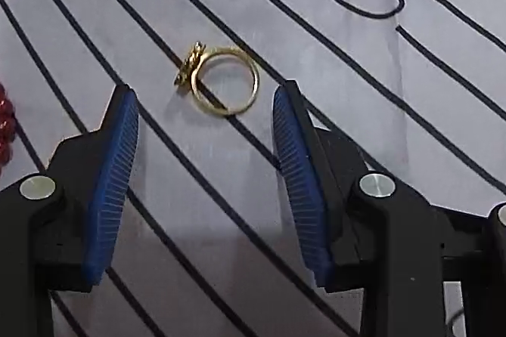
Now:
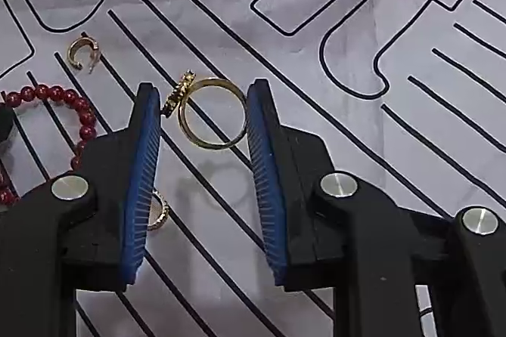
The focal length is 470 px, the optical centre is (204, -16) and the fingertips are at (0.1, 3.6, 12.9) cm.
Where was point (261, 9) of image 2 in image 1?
out of view
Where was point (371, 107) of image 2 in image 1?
[382, 29]
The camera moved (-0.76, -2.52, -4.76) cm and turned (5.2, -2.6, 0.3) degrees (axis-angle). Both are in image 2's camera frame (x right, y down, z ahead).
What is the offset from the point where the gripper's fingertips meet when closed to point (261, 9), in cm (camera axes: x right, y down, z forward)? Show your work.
Match in image 1: out of view, so can't triangulate
Depth by eye ≈ 22.9 cm
Right of the camera = (x − centre x) × depth / focal length = (261 − 204) × 22.9 / 470 = 2.8 cm
Down from the camera = (y − centre y) × depth / focal length = (9 − (-16)) × 22.9 / 470 = 1.2 cm
From the fingertips = (right, down, depth) − fingertips = (2.8, 1.2, 22.9) − (0.1, 3.6, 12.9) = (2.7, -2.4, 10.0) cm
Between the fingers? no
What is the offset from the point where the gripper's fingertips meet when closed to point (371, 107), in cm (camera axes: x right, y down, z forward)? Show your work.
Match in image 1: (382, 29)
Lens distortion: too large to triangulate
Depth by eye ≈ 18.2 cm
Right of the camera ≈ 6.9 cm
Down from the camera ≈ 5.1 cm
From the fingertips = (right, down, depth) − fingertips = (6.9, 5.1, 18.2) − (0.1, 3.6, 12.9) = (6.8, 1.5, 5.3) cm
Between the fingers? no
